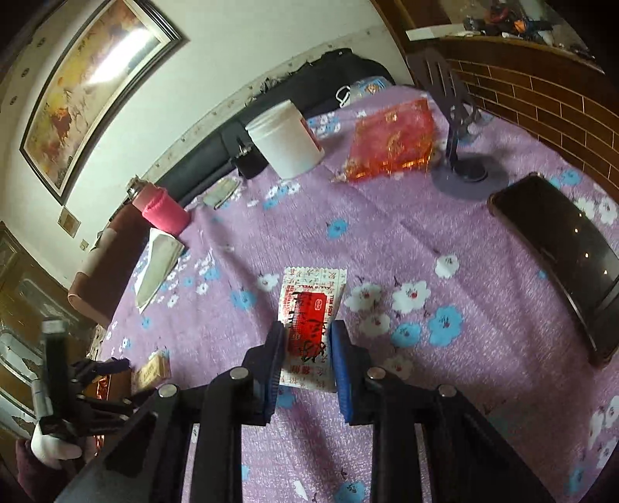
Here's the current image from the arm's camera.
Prompt: Say how far the white folded packet at pixel <155, 267> is from the white jar at pixel <286, 137>. Reply in plain English.
Response: Best guess: 334 millimeters.

Prompt: Need depth of the white folded packet at pixel <155, 267> from the camera. Reply in plain English.
Response: Its depth is about 394 millimeters.

Prompt: Kindly provide the distance between the red-gold pouch at pixel <395, 139> and the pink bottle at pixel <161, 207>. Reply in plain English.
Response: Somewhere around 485 millimeters.

Prompt: Estimate the real-world distance between the yellow bar at pixel <151, 372> and the grey phone stand at pixel <460, 163>. Reply in plain English.
Response: About 429 millimeters, straight-line.

Prompt: Give me the difference in range between the red-gold pouch at pixel <395, 139> and the red label at pixel <312, 298>, the first being farther. Reply in plain English.
Response: My estimate is 103 millimeters.

Prompt: Okay, the white jar at pixel <286, 137> versus the grey phone stand at pixel <460, 163>: which one's closer to the camera? Reply in plain English.
Response: Closer: the grey phone stand

Prompt: How far from the camera would you say the yellow bar at pixel <151, 372> is? Reply in plain English.
Response: That's 236 millimeters.

Prompt: How far apart are the red label at pixel <312, 298> and pixel <381, 137> in real space, point to point? Reply in plain English.
Response: Somewhere around 241 millimeters.

